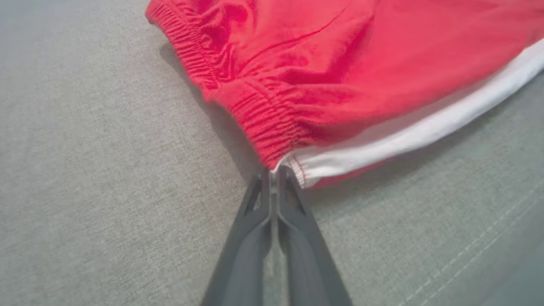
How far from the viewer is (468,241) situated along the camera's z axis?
140mm

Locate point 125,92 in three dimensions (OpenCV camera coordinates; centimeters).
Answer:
(-9.6, -4.0, 18.0)

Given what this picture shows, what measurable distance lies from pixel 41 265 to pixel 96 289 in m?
0.029

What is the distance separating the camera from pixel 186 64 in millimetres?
167

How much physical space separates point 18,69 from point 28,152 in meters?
0.098

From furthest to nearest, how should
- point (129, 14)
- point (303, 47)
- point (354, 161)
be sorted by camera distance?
point (129, 14) → point (303, 47) → point (354, 161)

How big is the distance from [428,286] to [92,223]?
0.164 meters

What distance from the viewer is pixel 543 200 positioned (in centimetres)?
15.8

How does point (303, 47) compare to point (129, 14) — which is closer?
point (303, 47)

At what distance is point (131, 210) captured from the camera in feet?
0.440

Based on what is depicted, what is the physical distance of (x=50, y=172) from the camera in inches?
5.70

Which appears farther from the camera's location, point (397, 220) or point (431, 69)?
point (431, 69)

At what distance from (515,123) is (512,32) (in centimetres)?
7.1

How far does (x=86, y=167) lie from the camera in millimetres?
147

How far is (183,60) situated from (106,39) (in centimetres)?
10.7

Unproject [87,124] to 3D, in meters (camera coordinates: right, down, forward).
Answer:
(-0.110, -0.017, 0.164)

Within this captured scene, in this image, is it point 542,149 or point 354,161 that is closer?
point 354,161

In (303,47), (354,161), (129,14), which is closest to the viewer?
(354,161)

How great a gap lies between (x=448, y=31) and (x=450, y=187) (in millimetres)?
127

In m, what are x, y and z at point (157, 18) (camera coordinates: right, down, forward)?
(-0.074, -0.087, 0.177)

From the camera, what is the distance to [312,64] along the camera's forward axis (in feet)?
0.472

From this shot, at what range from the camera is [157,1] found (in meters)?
0.177

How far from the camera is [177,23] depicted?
6.79 inches
